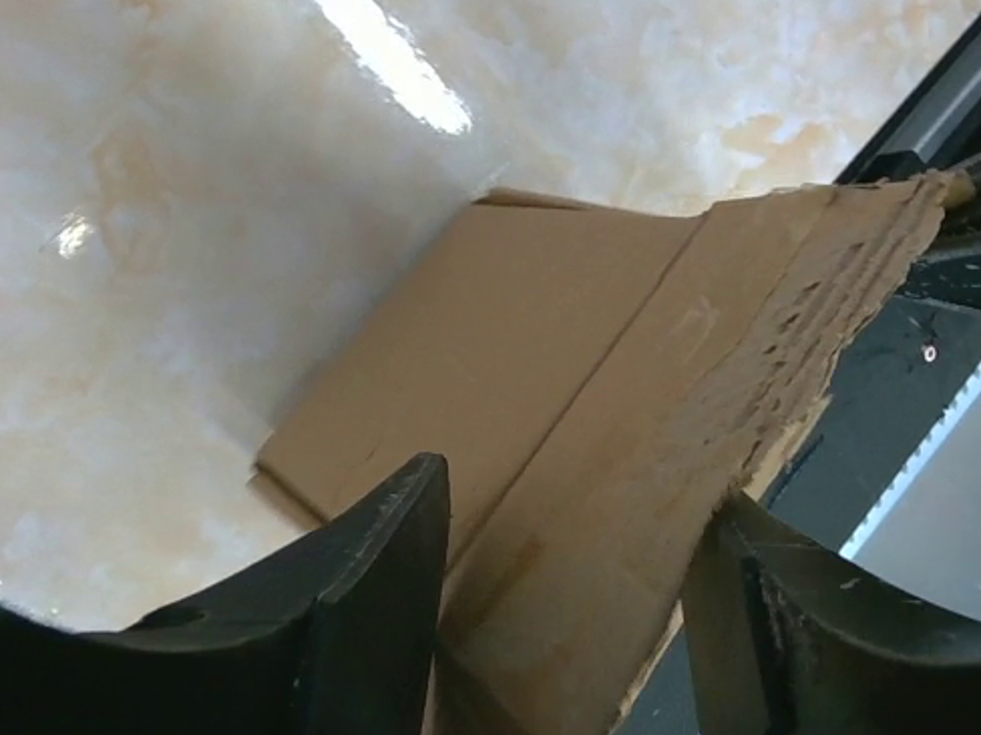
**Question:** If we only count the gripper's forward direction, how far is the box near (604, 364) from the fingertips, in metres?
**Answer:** 0.021 m.

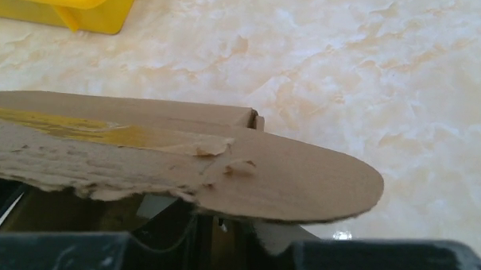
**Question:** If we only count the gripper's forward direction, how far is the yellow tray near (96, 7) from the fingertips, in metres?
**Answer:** 0.165 m.

